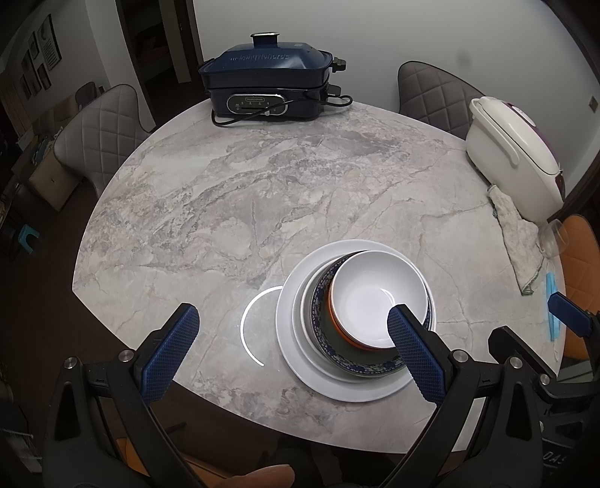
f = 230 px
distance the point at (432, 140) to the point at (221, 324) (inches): 26.1
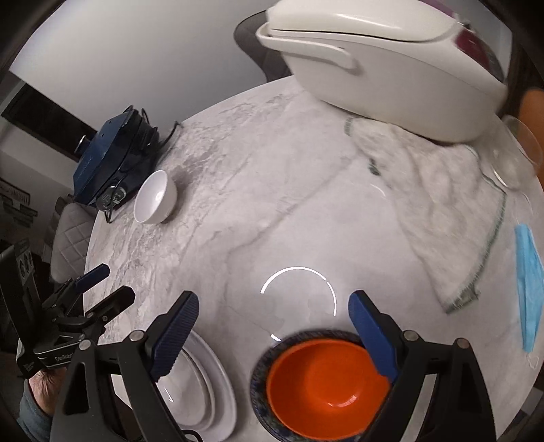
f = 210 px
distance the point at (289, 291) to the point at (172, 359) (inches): 7.1
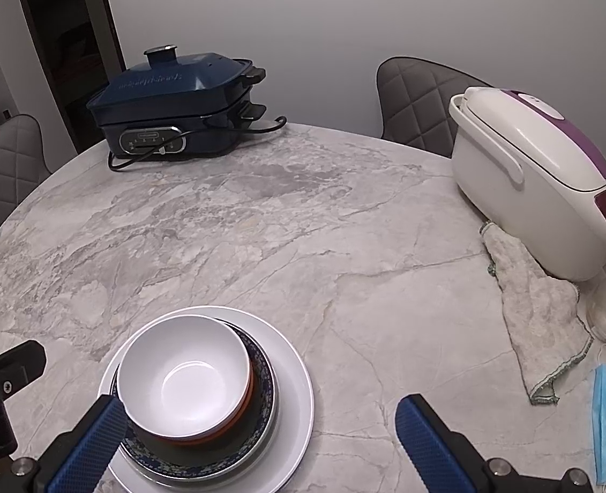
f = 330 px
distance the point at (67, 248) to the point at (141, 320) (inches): 9.3
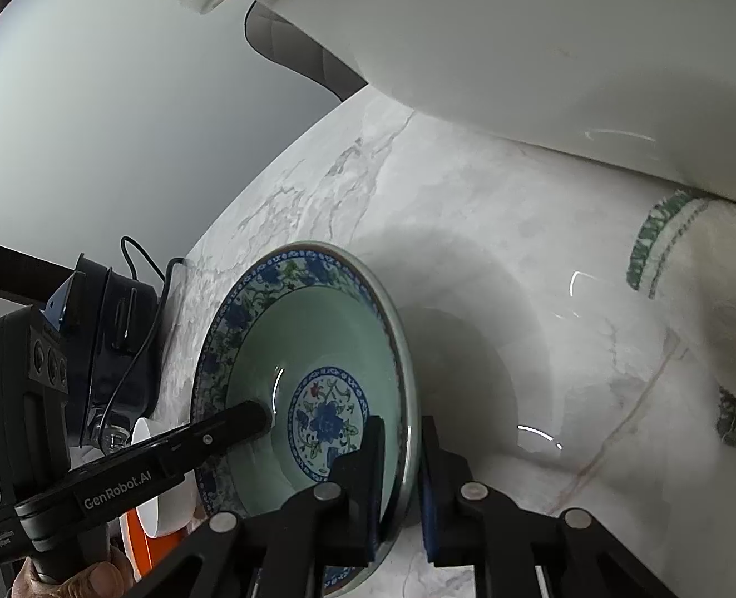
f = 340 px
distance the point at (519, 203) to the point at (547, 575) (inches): 5.5
